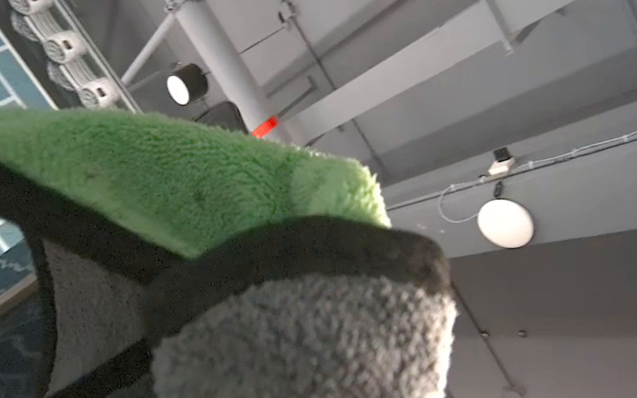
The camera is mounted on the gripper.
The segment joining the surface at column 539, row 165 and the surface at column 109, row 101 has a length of 5 ft.
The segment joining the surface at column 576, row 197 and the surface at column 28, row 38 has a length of 6 ft.
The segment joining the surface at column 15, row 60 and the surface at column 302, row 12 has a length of 7 ft.
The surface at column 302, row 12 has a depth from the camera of 9 ft.
